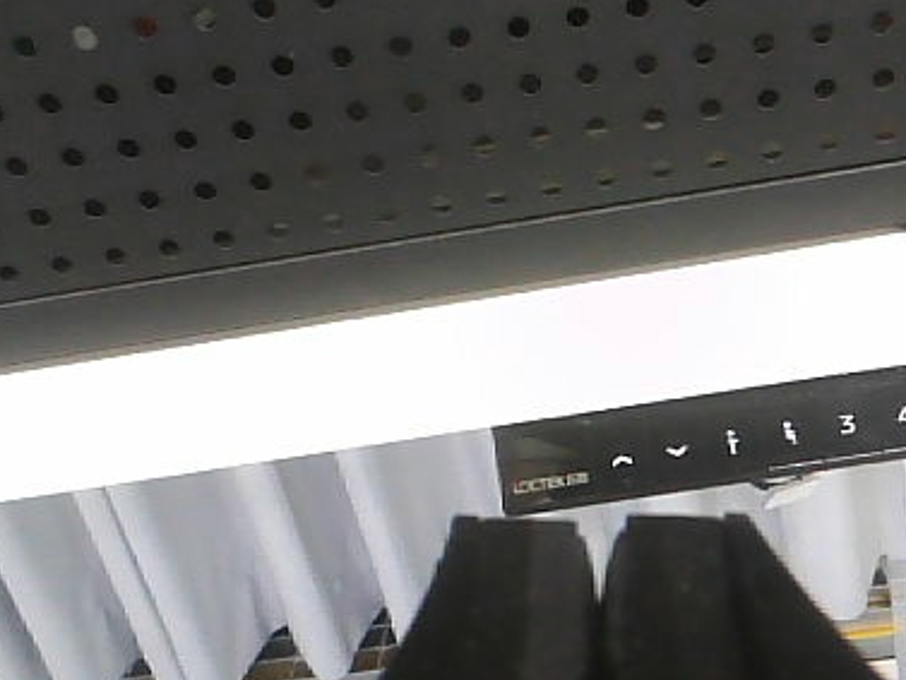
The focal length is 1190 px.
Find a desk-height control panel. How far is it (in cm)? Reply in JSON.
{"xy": [724, 448], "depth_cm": 34.3}
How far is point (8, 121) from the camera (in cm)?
32.5
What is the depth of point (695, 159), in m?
0.34
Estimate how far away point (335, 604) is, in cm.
133.9
